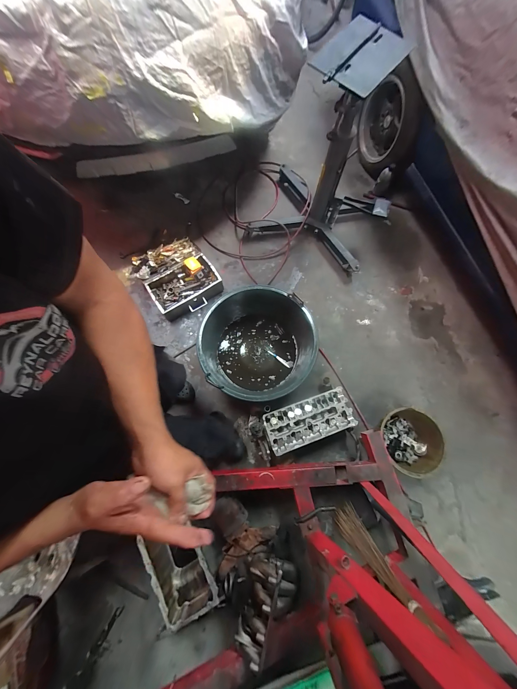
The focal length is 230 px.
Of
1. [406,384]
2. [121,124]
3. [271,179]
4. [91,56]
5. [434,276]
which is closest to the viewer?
[91,56]

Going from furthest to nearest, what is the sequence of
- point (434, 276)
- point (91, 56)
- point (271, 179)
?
point (271, 179)
point (434, 276)
point (91, 56)

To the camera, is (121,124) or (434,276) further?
(434,276)

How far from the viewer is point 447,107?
112.6cm

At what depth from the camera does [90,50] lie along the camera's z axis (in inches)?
32.01

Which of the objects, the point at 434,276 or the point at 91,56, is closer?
the point at 91,56

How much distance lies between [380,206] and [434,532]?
1.766m

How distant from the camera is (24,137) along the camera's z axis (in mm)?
1005

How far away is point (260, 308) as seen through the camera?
1383 mm

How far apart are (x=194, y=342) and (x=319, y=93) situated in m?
1.804

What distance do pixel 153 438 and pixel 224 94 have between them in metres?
1.432

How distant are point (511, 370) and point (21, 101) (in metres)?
2.561

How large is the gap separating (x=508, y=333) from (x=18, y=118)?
2.518m

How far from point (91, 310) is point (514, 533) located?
193.4 centimetres

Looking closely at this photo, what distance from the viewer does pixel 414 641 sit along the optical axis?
498 millimetres

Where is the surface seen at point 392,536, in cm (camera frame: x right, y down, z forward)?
(63.0, 90.4, 108.9)

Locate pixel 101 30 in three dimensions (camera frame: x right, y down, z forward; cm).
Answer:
(-53.7, -107.6, 79.0)

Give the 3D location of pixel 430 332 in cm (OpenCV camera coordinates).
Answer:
(107.1, -7.6, 143.5)

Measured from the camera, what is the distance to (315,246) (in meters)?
1.589

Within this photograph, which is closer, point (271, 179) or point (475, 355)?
point (475, 355)

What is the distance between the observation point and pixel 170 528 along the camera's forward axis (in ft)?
0.909

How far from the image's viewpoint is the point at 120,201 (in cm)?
164.3

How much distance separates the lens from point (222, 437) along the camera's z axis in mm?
1033
